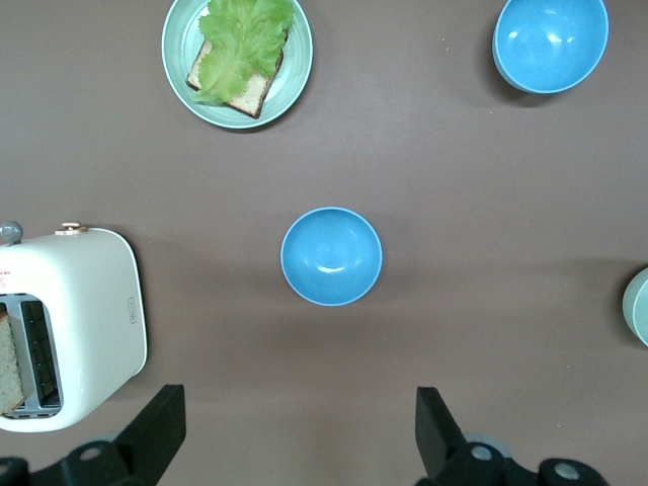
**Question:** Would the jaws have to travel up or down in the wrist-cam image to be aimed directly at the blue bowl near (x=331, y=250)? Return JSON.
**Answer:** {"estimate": "up"}

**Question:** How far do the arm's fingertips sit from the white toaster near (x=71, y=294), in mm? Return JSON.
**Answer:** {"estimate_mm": 380}

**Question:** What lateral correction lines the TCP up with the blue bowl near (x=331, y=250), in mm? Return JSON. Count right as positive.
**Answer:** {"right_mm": 16}

